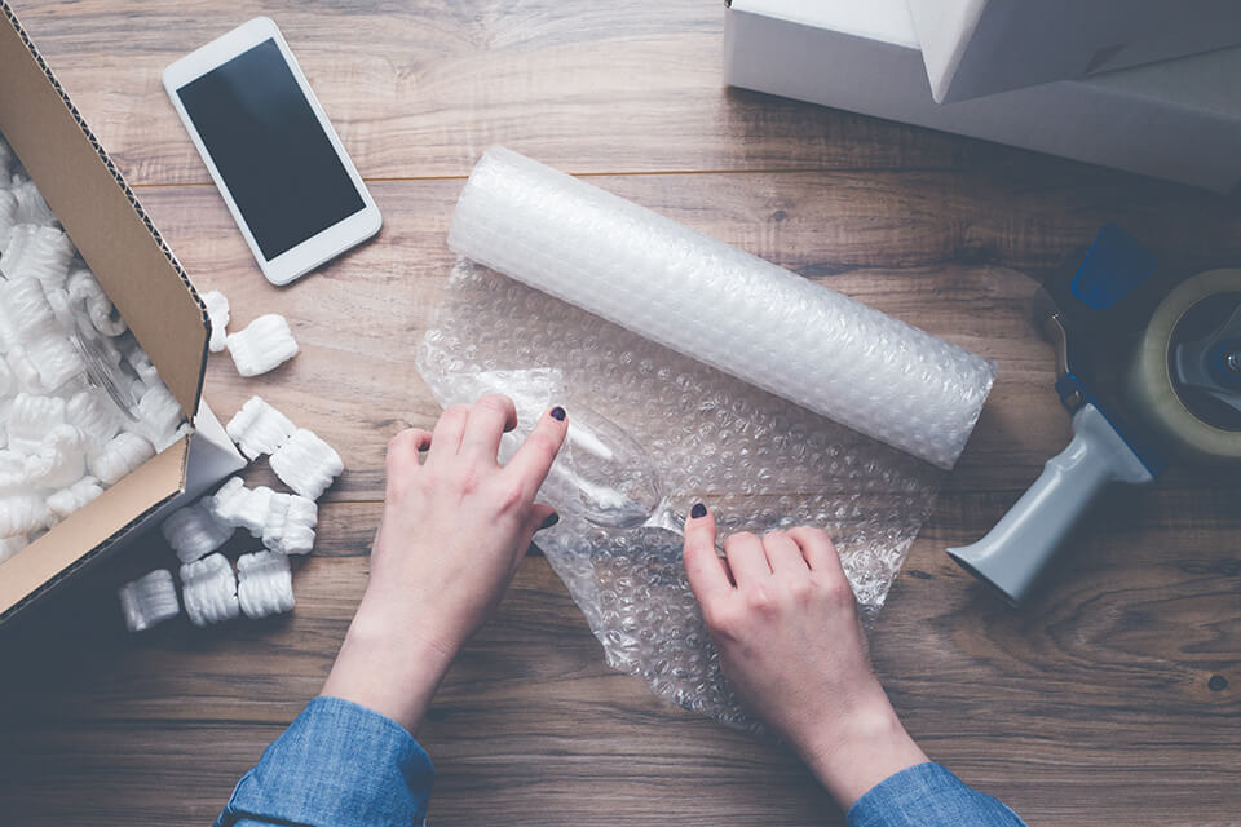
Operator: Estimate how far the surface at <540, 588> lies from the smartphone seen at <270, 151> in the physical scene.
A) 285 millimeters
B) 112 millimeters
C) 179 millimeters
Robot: A) 285 millimeters
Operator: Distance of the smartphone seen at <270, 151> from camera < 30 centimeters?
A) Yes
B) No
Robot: B) No
